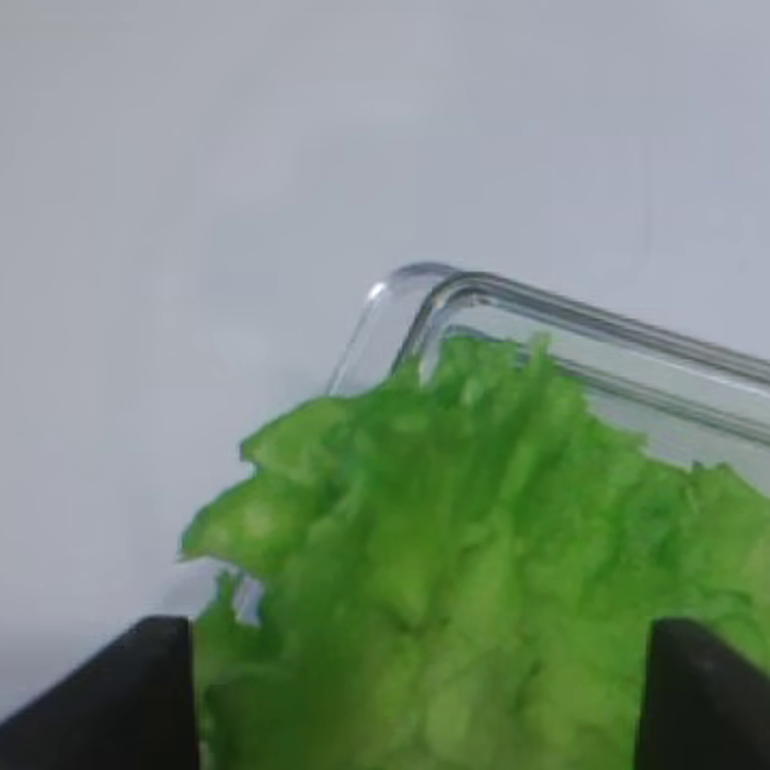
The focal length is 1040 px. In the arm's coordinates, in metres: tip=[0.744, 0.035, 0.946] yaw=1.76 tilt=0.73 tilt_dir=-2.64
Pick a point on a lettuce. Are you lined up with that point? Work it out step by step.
Lettuce: pixel (501, 709)
Spot straight below the gripper: (494, 726)
Error right in the picture ≈ 0.001 m
Error up in the picture ≈ 0.003 m
Picture right, in the arm's axes = (cos(yaw), sin(yaw)) = (cos(1.76), sin(1.76)) = (-0.188, 0.982)
Picture up, in the arm's axes = (-sin(yaw), cos(yaw)) = (-0.982, -0.188)
Move = error right · picture right + error up · picture up = 0.001 · (-0.188, 0.982) + 0.003 · (-0.982, -0.188) = (-0.003, 0.000) m
Target = tip + move = (0.744, 0.035) + (-0.003, 0.000) = (0.741, 0.035) m
Length of the move = √((-0.003)² + 0.000²) = 0.003 m
Lined up (within 0.02 m)? 0.003 < 0.02, so yes
